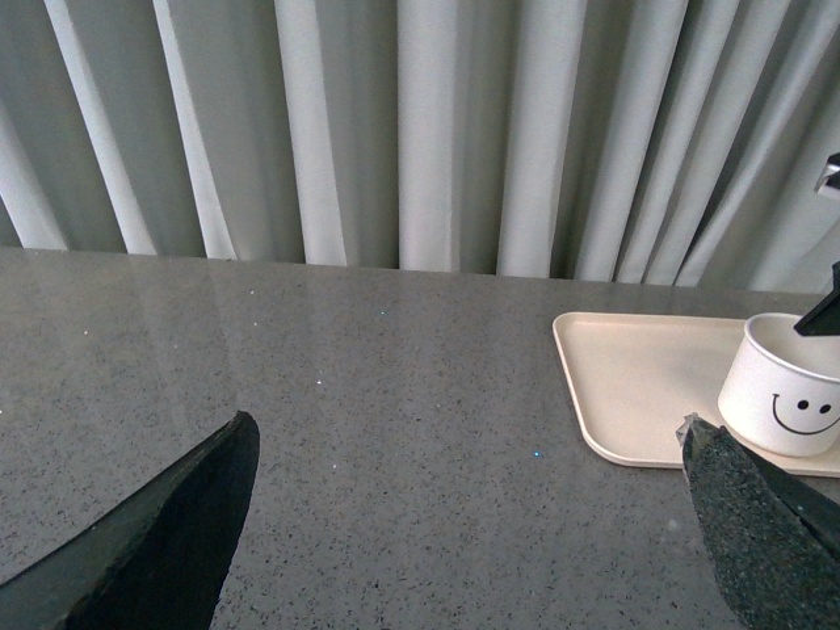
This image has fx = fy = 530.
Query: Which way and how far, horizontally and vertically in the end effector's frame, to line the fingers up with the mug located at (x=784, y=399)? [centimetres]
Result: Go 26.0cm to the right and 17.0cm down.
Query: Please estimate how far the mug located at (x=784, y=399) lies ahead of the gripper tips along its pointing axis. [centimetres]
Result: 22.3cm along the approach axis.
